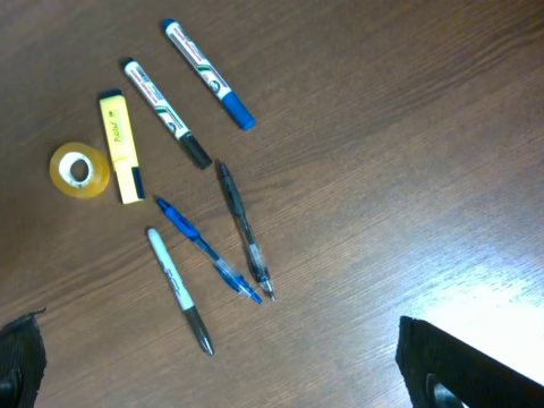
What depth would a depth sensor at the camera report for the blue pen at <234, 278>? Measure in cm. No need to be exact. Answer: roughly 36 cm
I need the width of the tape roll at <75, 152>. Measure in cm. No need to be exact. Answer: roughly 6 cm
Could you estimate how far the black pen at <258, 271> is from the camera? Measure in cm. No need to be exact. Answer: roughly 36 cm
How far do you reckon the black pen at <258, 271> is from the blue-capped marker at <184, 43>? Measure in cm. No need to be exact. Answer: roughly 24 cm
